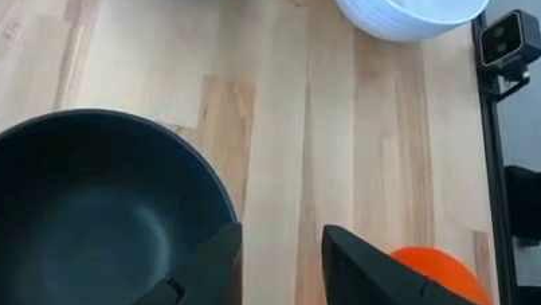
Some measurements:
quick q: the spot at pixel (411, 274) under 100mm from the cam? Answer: Yes
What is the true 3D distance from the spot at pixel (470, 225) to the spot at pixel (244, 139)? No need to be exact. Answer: Somewhere around 214mm.
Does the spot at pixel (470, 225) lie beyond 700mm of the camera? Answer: No
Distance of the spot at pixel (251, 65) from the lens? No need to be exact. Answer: Somewhere near 360mm.
